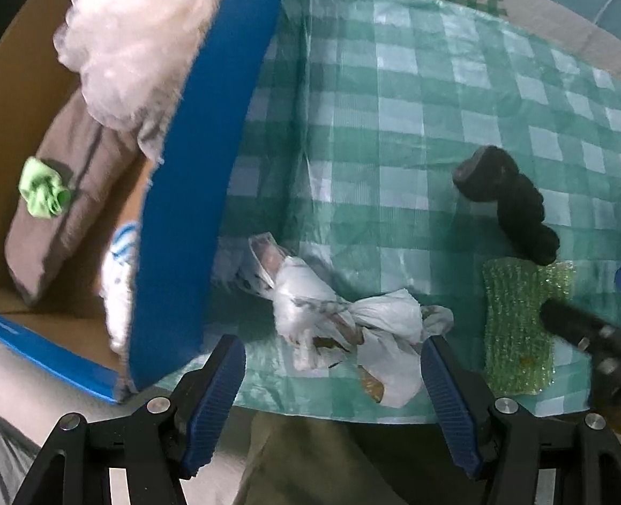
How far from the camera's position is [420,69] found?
0.774ft

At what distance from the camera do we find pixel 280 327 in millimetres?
181

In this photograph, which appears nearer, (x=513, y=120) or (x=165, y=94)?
(x=165, y=94)

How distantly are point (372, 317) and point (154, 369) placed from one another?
4.87 inches

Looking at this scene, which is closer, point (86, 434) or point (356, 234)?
point (86, 434)

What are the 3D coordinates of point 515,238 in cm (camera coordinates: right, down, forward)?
(14.7, -1.0, 20.4)

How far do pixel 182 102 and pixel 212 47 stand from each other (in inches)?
1.56

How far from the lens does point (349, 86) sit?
234mm

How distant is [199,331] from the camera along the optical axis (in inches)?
8.07

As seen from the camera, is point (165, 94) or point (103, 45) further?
point (165, 94)

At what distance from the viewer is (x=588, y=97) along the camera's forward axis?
0.231 m

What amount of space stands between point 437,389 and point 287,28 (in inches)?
11.45

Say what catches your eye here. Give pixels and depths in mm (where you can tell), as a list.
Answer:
- green checked cloth (439,107): 232 mm
- knotted white plastic bag (333,311): 184 mm
- small green cloth (45,188)
- blue cardboard box (204,171): 168 mm

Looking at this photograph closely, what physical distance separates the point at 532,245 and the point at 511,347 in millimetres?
77

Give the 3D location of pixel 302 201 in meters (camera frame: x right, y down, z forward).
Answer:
(-0.005, -0.035, 0.224)

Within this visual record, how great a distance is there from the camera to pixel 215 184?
193 mm

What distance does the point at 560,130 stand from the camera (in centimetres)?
22.8

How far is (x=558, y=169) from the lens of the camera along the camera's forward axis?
224 mm
